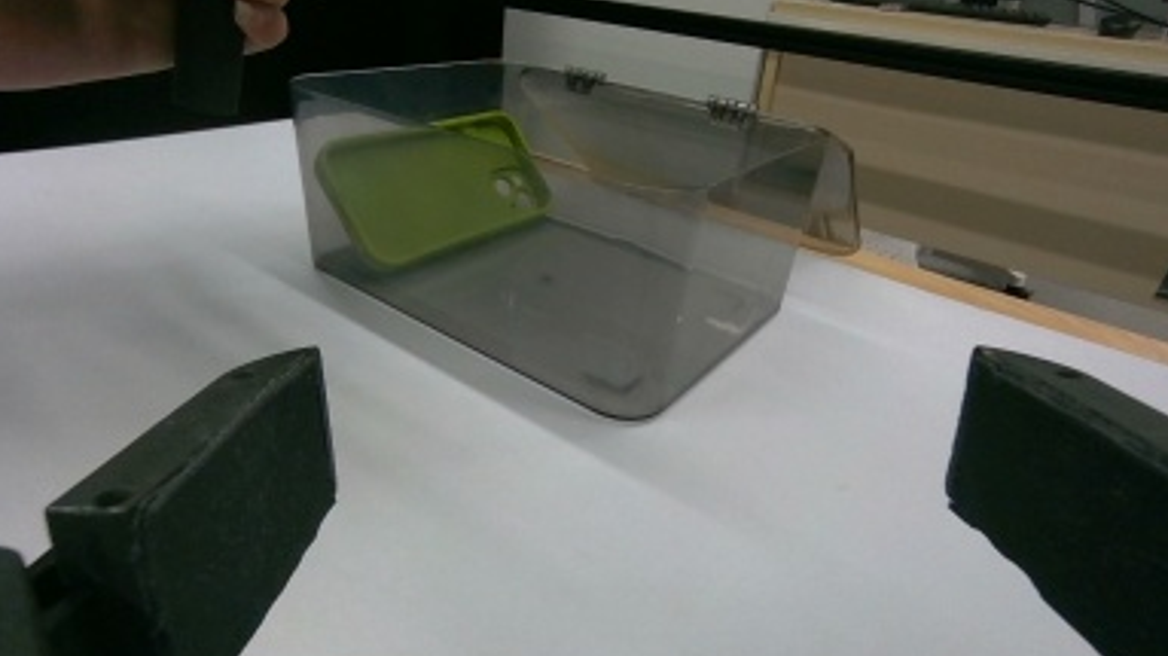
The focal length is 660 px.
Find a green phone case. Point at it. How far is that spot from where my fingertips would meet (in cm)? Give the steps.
Where the fingertips would meet: pixel (633, 379), depth: about 11.2 cm
Green phone case: pixel (431, 187), depth: about 28.3 cm
Forward = object depth - fingertip depth = 28.3 - 11.2 = 17.1 cm
Right of the fingertips: about -7.3 cm
Down from the fingertips: about -6.9 cm
Distance = sqrt(forward^2 + right^2 + down^2) = sqrt(17.1^2 + (-7.3)^2 + (-6.9)^2) = 19.8 cm
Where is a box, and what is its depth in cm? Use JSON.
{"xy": [571, 215], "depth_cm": 24.3}
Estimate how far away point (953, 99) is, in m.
1.257
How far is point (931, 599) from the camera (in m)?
0.207
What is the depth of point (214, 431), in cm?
6.7
